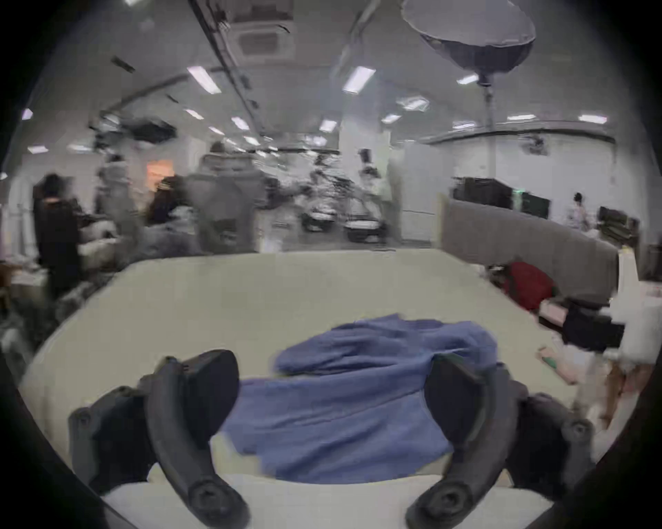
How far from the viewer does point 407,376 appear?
298 millimetres

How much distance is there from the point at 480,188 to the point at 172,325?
4.77m

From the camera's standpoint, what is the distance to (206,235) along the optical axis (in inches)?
38.21

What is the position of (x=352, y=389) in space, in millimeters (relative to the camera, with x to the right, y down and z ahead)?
(35, 213, 292)

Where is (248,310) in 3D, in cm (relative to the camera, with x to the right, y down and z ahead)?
(-24.0, 13.2, 52.3)

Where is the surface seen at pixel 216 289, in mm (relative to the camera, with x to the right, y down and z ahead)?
(-410, 88, 622)

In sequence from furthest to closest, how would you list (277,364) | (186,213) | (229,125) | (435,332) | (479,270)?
(229,125) → (186,213) → (479,270) → (435,332) → (277,364)

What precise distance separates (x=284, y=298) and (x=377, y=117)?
6448mm

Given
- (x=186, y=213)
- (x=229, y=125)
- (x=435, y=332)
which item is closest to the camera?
(x=435, y=332)

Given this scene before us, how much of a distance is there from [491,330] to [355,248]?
7.998 feet

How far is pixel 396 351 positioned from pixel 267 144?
26.288 feet

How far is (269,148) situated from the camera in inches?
249.61

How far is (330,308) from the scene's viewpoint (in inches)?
22.07

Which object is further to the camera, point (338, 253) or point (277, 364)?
point (338, 253)

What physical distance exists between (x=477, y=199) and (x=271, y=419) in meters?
4.63

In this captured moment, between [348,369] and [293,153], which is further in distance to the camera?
[293,153]

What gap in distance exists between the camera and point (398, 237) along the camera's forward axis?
3279mm

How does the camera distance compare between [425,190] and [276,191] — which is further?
[276,191]

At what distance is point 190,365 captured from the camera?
0.07 metres

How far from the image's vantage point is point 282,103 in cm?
527.9

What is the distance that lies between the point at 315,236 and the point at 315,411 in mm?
3393

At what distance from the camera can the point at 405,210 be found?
119.82 inches

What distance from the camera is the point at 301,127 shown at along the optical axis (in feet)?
20.34
